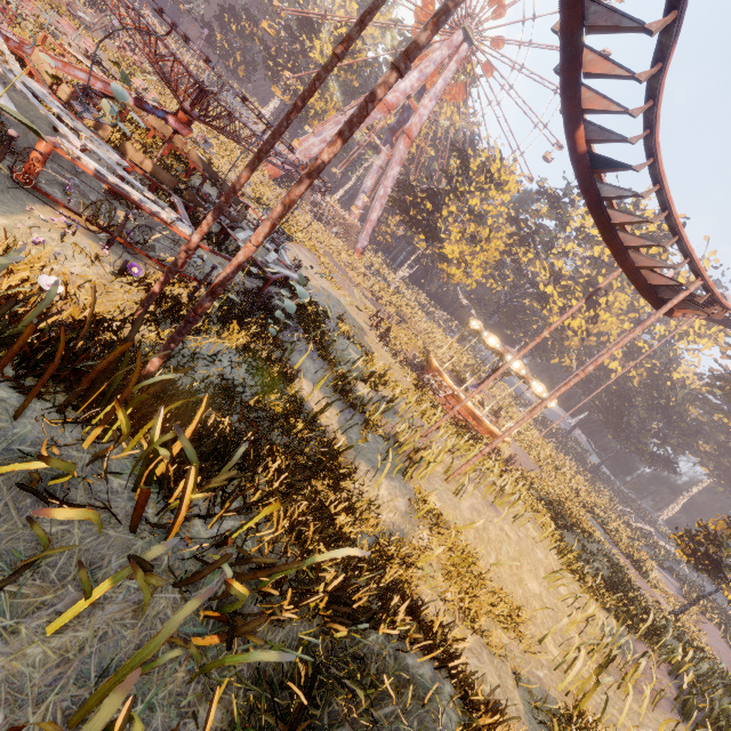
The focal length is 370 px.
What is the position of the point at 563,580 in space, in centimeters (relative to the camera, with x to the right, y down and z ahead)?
(730, 793, 1346)

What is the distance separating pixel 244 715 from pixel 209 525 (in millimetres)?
1558

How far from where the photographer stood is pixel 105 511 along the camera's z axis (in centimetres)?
302

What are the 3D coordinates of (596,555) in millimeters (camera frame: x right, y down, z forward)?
(11677, 9601, 18453)

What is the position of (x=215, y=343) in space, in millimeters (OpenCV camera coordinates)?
(-3448, -511, 8391)

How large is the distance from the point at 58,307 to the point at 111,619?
17.2ft

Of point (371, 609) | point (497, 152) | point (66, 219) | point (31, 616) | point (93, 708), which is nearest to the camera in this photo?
point (93, 708)

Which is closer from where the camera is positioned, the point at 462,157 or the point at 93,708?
the point at 93,708

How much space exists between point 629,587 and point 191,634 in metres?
21.3

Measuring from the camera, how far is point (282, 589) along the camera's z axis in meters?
3.58

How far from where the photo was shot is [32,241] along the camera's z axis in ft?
19.8

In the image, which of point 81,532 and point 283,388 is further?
point 283,388

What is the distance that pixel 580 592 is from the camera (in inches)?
505

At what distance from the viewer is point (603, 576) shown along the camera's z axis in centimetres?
1628

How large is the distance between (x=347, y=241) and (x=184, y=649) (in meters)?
53.0

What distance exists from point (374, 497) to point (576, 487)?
2799 centimetres

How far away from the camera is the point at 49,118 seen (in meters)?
7.93

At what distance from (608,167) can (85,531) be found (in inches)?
443

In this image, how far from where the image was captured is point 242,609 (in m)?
3.16

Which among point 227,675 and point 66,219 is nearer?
point 227,675

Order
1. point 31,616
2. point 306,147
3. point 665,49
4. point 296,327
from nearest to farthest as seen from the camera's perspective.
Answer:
point 31,616
point 665,49
point 296,327
point 306,147

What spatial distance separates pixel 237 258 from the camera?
4773 millimetres

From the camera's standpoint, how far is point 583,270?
77125mm
